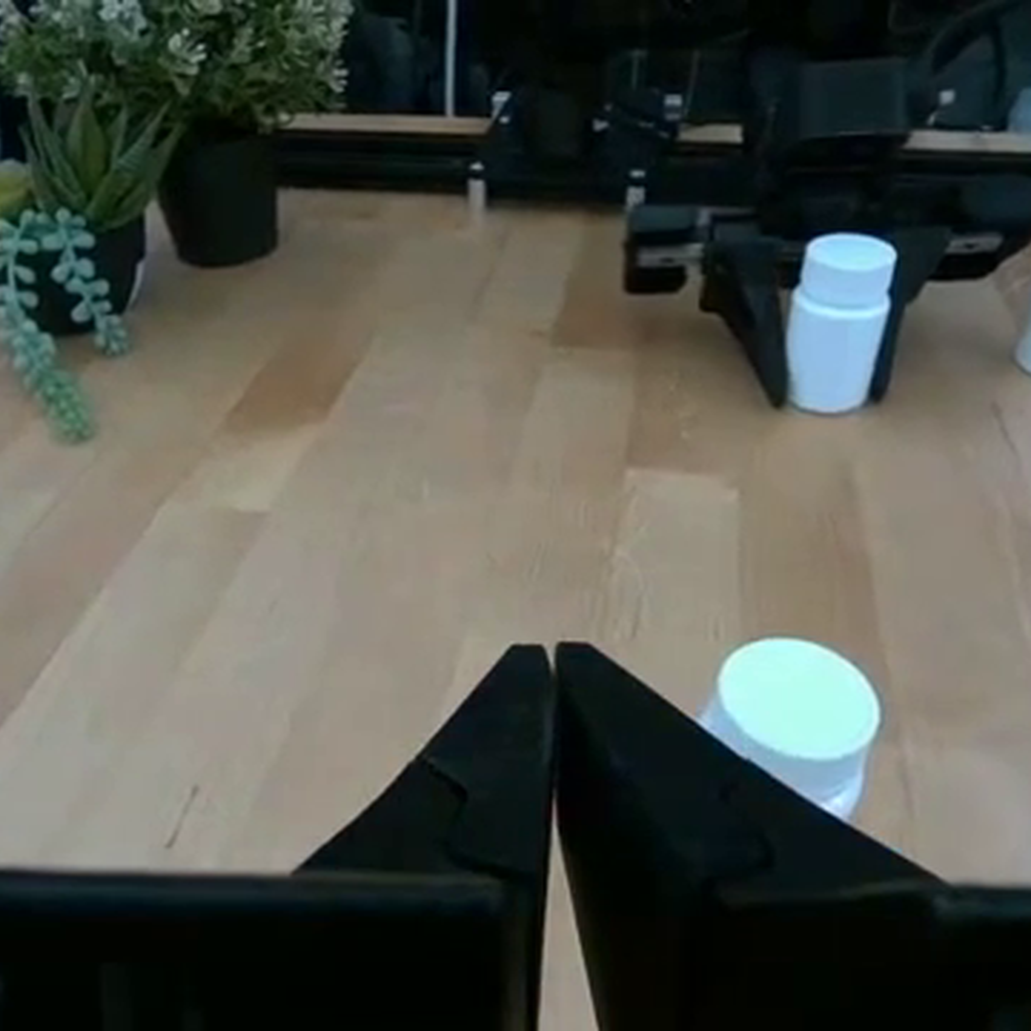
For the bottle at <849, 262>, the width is 1.5 inches.
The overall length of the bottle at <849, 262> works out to 3.1 inches.
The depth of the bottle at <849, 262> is 15.4 inches.
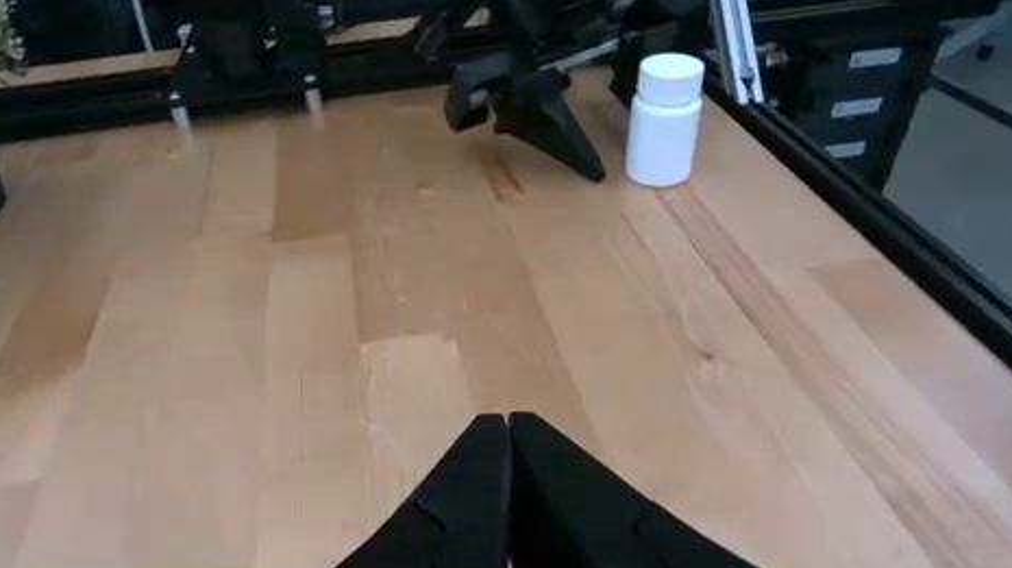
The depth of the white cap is 16.0 inches.
